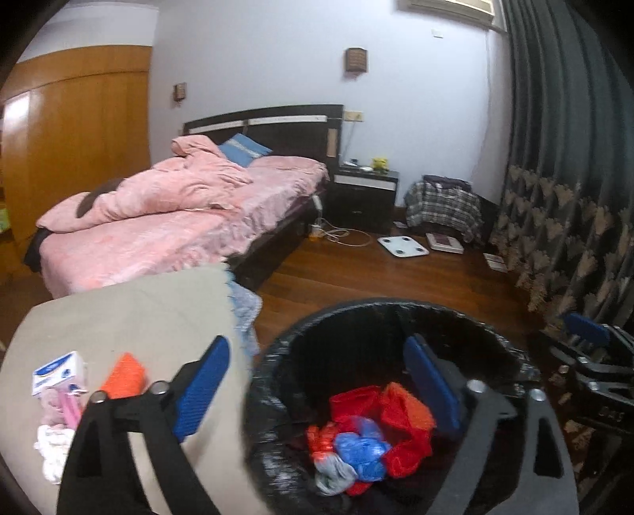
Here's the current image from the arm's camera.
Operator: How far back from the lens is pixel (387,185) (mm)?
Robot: 1666
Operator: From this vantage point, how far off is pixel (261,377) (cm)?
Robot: 22.9
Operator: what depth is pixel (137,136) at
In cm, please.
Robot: 231.1
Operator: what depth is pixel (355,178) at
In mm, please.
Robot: 1726
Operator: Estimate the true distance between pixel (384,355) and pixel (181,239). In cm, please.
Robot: 72.6
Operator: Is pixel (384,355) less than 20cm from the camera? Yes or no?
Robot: No
